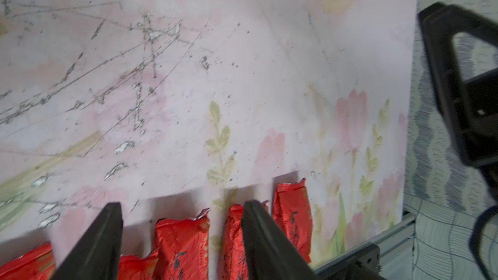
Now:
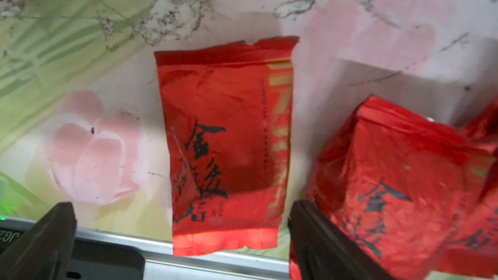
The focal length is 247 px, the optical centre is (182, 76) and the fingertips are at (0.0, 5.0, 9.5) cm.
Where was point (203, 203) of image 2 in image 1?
out of view
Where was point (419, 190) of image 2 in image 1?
out of view
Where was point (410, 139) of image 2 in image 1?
[120, 267]
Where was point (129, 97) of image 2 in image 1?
out of view
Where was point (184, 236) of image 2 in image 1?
out of view
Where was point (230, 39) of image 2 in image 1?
[13, 251]
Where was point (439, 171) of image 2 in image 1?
[133, 279]
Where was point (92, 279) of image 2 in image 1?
out of view
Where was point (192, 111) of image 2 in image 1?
out of view
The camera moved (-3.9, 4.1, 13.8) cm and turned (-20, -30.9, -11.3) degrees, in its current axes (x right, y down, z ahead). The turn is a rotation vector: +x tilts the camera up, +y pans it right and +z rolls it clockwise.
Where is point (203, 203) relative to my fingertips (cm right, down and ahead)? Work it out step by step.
Same point in image 1: out of view, so can't triangulate
Depth by eye: about 10.6 cm
Right of the camera: about 0.9 cm
Down from the camera: about 5.1 cm
Offset = (right, down, depth) - fingertips = (0.9, 5.1, 10.6) - (0.0, 5.0, 9.5) = (0.9, 0.1, 1.1) cm
Would closing now pinch that exact spot? maybe
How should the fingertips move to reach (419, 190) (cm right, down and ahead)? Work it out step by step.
Same point in image 1: out of view, so can't triangulate
Depth by eye: about 9.4 cm
Right of the camera: about 9.0 cm
Down from the camera: about 4.1 cm
Offset = (right, down, depth) - fingertips = (9.0, 4.1, 9.4) - (0.0, 5.0, 9.5) = (9.0, -0.9, -0.1) cm
Would closing now pinch that exact spot? no
